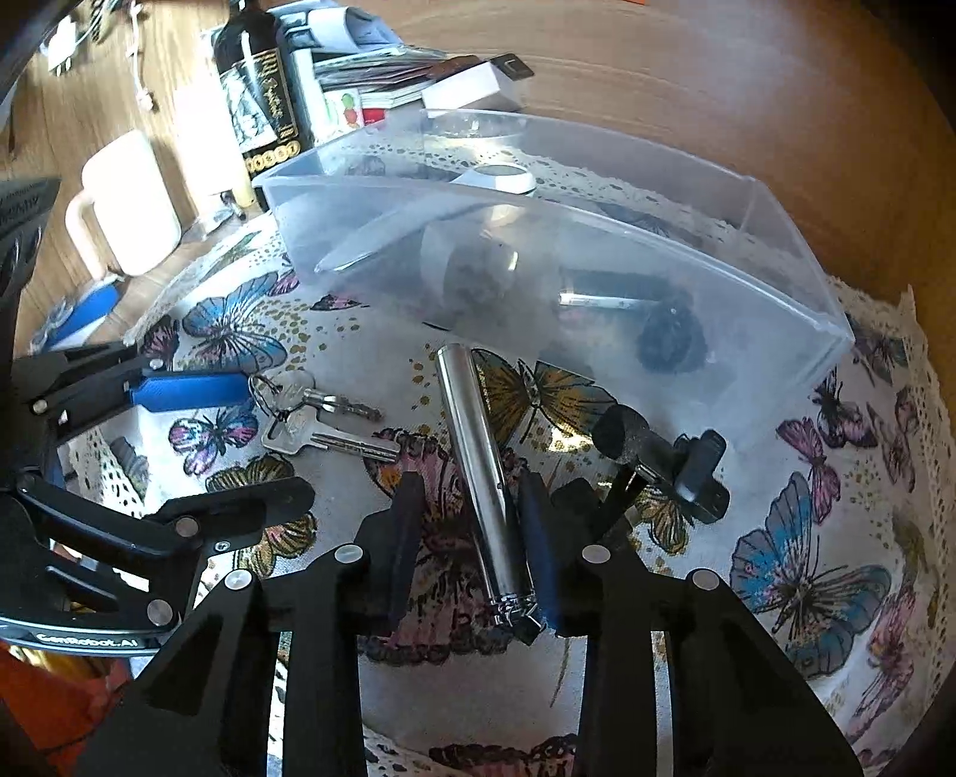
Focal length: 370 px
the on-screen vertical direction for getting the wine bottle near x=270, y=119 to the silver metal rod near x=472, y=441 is down
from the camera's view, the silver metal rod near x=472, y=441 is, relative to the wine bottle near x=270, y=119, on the right.
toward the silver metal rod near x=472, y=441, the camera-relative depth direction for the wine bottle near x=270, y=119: closer
